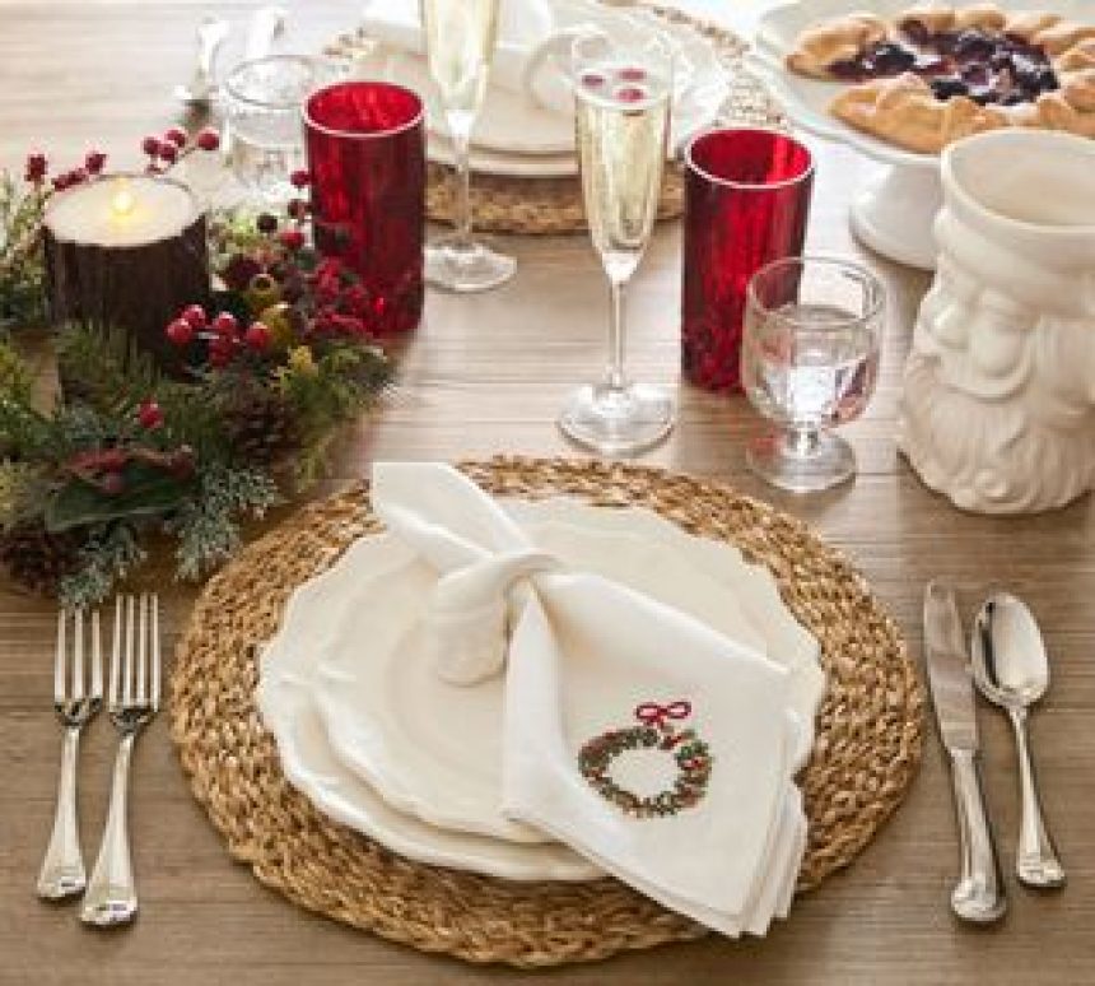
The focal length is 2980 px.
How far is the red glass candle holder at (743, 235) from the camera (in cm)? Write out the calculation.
Endpoints: (743, 126), (737, 391)
Real size ≈ 16.4 cm
Size in pixels = √((743 - 737)² + (391 - 126)²) = 265 px
Depth = focal length × real size / size in pixels = 2980 × 16.4 / 265 = 184.4 cm
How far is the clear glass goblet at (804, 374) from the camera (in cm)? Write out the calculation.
Endpoints: (820, 255), (807, 494)
Real size ≈ 14.1 cm
Size in pixels = √((820 - 807)² + (494 - 255)²) = 239 px
Depth = focal length × real size / size in pixels = 2980 × 14.1 / 239 = 175.8 cm
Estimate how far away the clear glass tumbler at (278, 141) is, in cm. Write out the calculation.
Endpoints: (278, 53), (278, 210)
Real size ≈ 10.8 cm
Size in pixels = 210 - 53 = 157 px
Depth = focal length × real size / size in pixels = 2980 × 10.8 / 157 = 205.0 cm
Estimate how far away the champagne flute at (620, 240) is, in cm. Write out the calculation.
Endpoints: (630, 31), (614, 457)
Real size ≈ 25.4 cm
Size in pixels = √((630 - 614)² + (457 - 31)²) = 426 px
Depth = focal length × real size / size in pixels = 2980 × 25.4 / 426 = 177.7 cm
